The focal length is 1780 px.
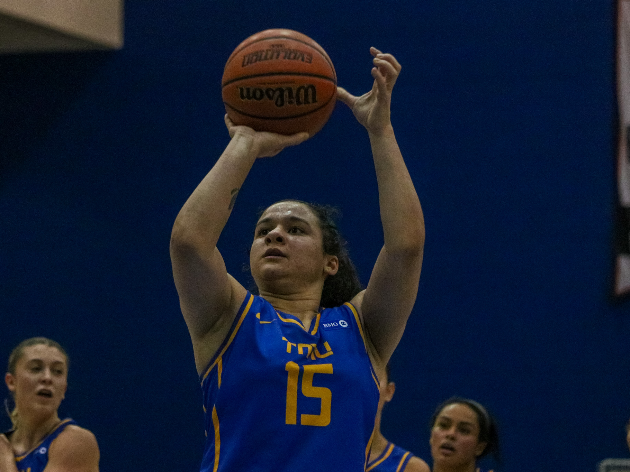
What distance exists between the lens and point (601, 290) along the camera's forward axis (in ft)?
37.0

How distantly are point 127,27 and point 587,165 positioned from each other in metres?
3.76

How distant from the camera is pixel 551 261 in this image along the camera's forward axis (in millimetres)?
11442

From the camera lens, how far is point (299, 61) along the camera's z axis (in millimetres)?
5121

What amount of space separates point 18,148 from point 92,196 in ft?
2.72

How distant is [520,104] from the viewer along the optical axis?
11.7m

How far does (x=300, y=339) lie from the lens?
183 inches

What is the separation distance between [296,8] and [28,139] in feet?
7.87

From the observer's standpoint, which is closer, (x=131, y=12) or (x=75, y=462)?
(x=75, y=462)

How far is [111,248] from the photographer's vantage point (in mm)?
12926

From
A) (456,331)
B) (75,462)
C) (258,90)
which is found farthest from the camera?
(456,331)

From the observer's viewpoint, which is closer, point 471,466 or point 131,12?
point 471,466

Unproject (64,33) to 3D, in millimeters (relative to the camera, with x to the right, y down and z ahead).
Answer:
(-1736, -1406, 12323)

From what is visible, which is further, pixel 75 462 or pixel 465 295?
pixel 465 295

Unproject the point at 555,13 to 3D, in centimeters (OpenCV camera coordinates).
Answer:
(158, -146, 1165)

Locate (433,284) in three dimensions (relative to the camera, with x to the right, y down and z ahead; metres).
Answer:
(0.78, 0.32, 11.76)

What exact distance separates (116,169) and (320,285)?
26.0 ft

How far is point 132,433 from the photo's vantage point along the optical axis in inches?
498

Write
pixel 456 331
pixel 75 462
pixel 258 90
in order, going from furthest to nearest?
pixel 456 331, pixel 75 462, pixel 258 90

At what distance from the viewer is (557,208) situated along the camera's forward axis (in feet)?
37.7

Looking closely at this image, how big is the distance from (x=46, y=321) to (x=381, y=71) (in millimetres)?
8699

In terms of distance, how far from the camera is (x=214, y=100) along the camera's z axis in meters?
12.7

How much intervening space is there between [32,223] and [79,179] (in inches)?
20.4
